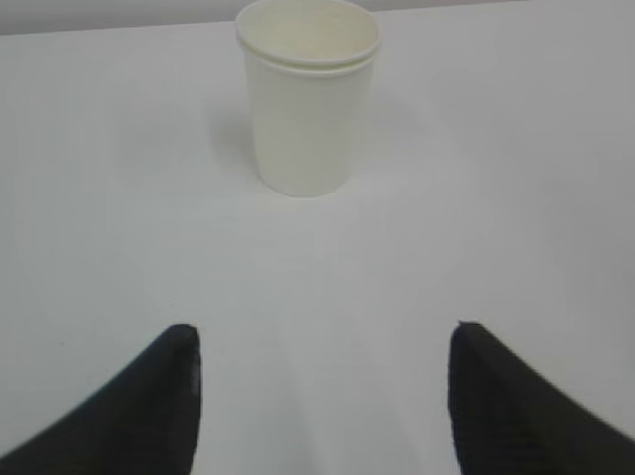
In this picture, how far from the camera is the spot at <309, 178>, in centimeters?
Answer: about 31.3 cm
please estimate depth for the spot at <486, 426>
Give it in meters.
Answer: about 0.099 m
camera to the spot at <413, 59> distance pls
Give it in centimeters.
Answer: about 44.8 cm
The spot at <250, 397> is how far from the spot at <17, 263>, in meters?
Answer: about 0.131 m
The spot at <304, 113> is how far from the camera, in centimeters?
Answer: about 28.0 cm
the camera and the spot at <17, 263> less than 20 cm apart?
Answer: no
